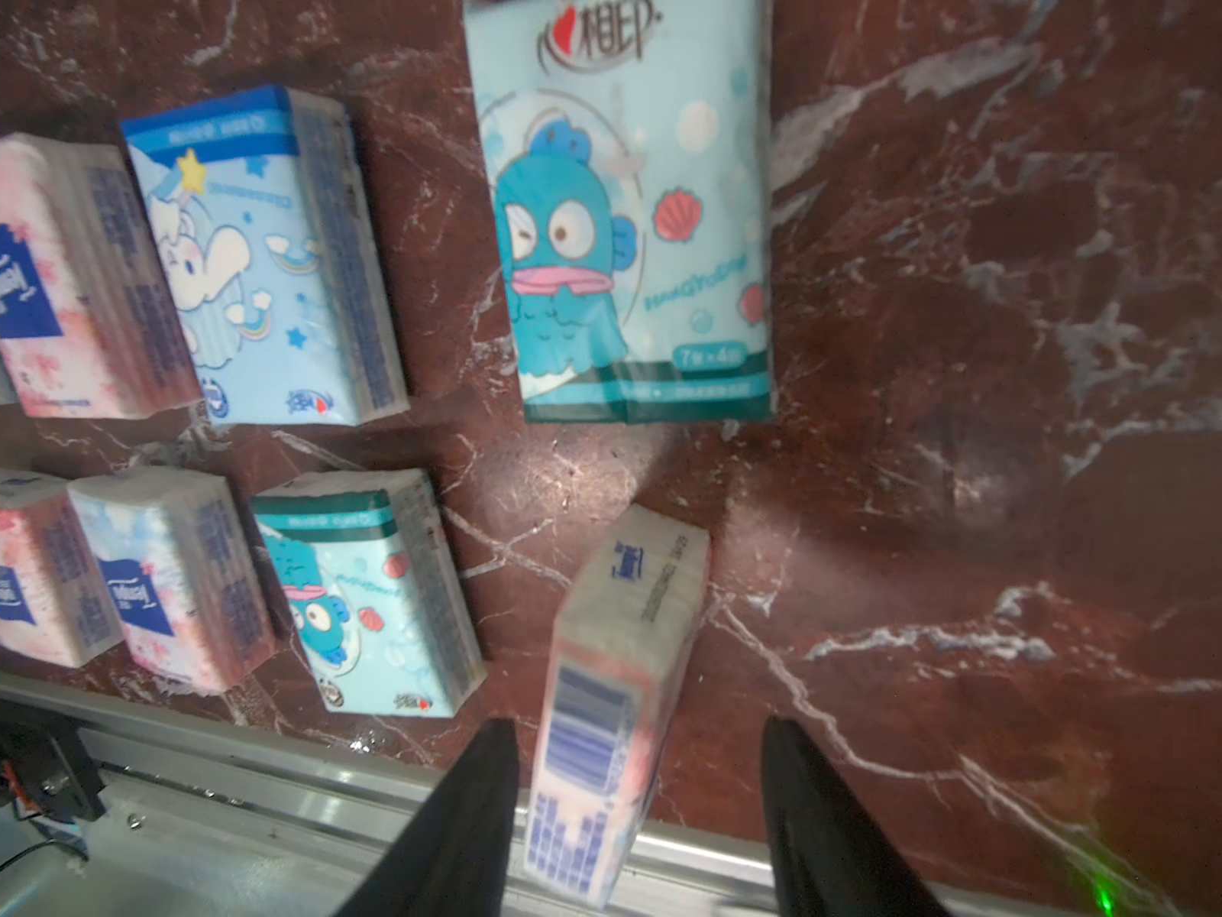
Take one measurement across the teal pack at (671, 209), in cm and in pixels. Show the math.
Actual size ≈ 5.1 cm
Opposite edges: (494, 211), (767, 209)
Apparent size = sqrt((767 - 494)^2 + (211 - 209)^2) = 273 px
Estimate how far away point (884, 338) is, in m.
0.114
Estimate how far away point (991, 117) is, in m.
0.097
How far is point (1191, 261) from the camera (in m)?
0.095
